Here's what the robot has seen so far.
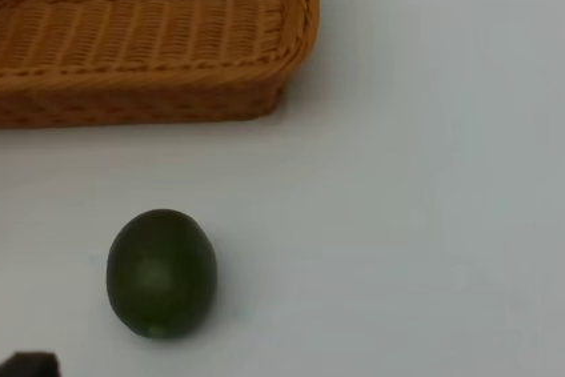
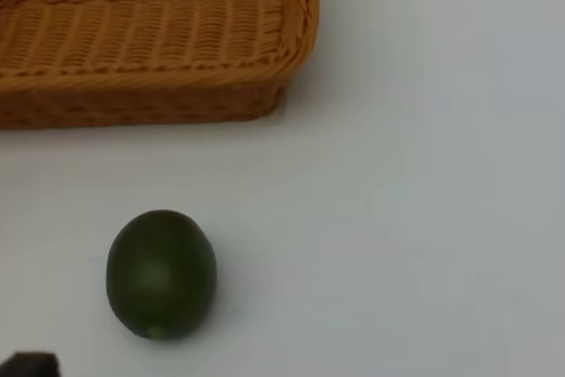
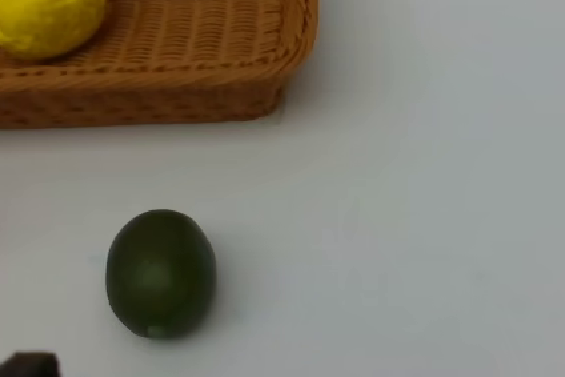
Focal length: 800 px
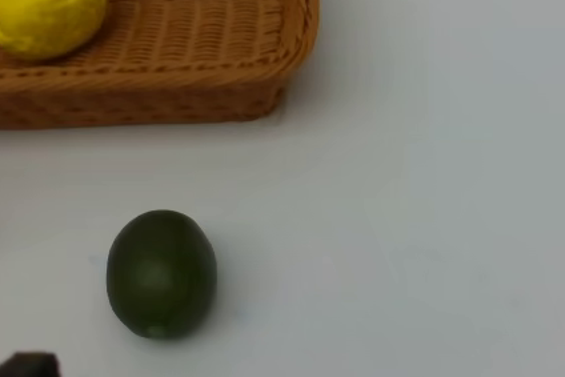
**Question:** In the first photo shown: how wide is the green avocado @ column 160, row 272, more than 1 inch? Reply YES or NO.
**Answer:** YES

